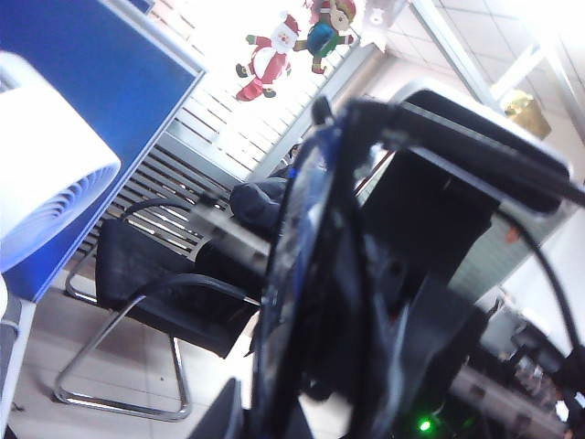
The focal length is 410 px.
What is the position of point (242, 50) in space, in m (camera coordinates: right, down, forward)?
(-0.229, -0.676, 1.656)

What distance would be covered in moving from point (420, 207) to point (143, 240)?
1.552 meters

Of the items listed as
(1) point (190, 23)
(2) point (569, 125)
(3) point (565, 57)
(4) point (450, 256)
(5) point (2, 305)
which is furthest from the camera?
(2) point (569, 125)

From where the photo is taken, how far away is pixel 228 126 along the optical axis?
1790mm

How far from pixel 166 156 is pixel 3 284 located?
4.315 ft

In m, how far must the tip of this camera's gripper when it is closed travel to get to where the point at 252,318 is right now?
1.534

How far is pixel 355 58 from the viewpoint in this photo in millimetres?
1845

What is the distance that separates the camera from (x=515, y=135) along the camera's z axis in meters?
0.152

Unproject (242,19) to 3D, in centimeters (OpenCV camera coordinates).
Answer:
(-22.1, -77.3, 160.4)

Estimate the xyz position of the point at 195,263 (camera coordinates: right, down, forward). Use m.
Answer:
(-0.443, 0.182, 1.750)

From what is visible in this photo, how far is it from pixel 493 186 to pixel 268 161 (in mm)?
1801

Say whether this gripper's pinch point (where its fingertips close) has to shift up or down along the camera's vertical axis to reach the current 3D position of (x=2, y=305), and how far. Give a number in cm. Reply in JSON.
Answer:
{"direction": "down", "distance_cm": 6.1}

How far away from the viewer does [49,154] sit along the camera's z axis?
371mm

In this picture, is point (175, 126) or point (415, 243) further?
point (175, 126)

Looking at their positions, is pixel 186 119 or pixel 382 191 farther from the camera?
pixel 186 119

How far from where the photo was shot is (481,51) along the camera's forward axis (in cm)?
302.3

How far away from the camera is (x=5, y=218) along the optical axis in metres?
0.353

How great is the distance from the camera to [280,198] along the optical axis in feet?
4.921

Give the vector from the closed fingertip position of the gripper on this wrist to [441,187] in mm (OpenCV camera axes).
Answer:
(68, -52, 80)

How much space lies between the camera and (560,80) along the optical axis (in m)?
2.668

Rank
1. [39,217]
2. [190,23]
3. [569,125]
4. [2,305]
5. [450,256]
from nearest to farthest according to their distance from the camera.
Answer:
[450,256]
[39,217]
[2,305]
[190,23]
[569,125]

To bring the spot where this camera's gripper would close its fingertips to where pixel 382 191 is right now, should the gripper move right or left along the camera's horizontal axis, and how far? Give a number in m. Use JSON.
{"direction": "right", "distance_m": 0.045}

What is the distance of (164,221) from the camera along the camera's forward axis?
6.146 feet

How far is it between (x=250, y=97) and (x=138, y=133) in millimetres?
1255

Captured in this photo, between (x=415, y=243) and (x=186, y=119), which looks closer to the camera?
(x=415, y=243)

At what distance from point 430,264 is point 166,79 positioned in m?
0.491

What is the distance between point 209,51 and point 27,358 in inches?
49.07
